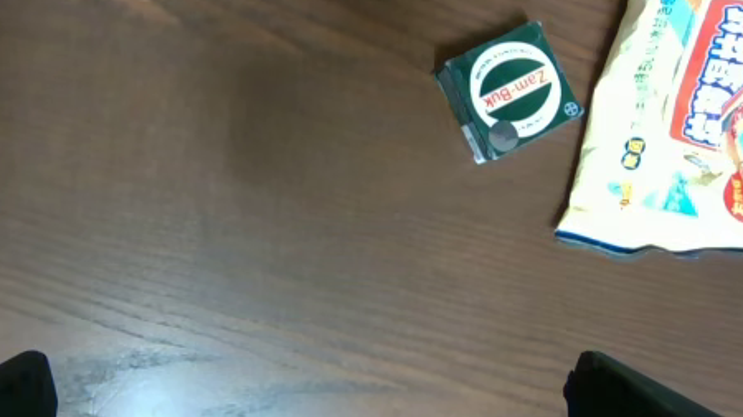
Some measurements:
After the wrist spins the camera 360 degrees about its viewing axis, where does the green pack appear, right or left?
right
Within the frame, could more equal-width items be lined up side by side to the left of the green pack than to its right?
yes
